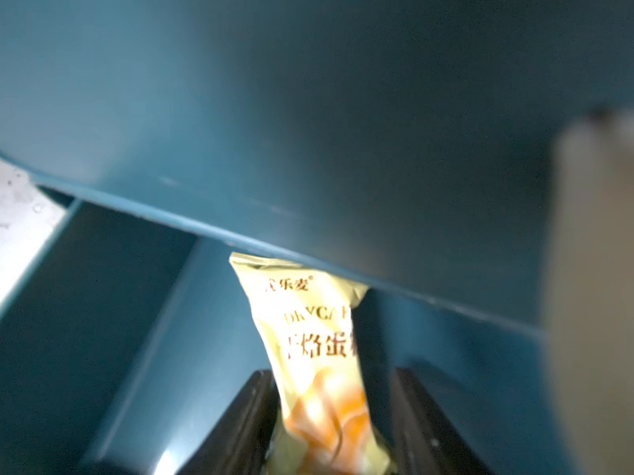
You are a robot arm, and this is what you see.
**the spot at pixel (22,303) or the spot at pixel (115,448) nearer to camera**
the spot at pixel (22,303)

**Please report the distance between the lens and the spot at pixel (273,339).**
0.084 m

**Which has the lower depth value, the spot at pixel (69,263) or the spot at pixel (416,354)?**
the spot at pixel (69,263)

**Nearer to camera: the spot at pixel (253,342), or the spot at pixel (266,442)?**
the spot at pixel (266,442)

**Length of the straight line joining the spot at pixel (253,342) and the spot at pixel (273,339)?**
0.035 m

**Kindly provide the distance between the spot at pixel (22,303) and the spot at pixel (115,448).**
0.065 m

